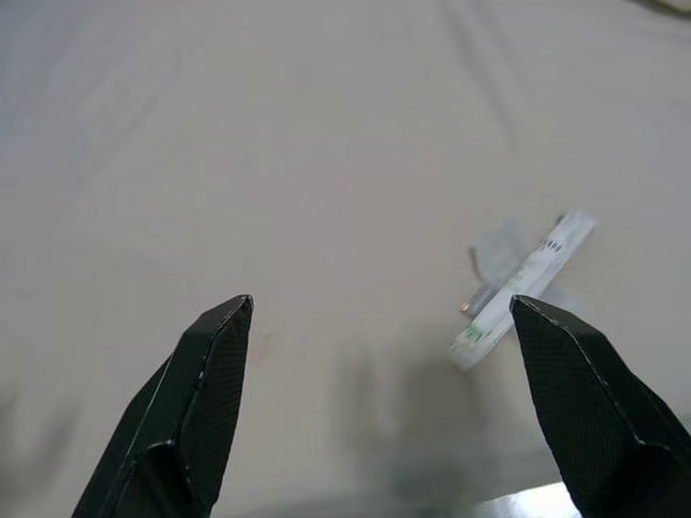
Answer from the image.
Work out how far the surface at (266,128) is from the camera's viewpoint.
Maybe 45.7 cm.
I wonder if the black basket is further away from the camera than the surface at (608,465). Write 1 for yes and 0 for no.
No black basket in view, so I can't say.
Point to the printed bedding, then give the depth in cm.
I can't find the printed bedding in this picture.
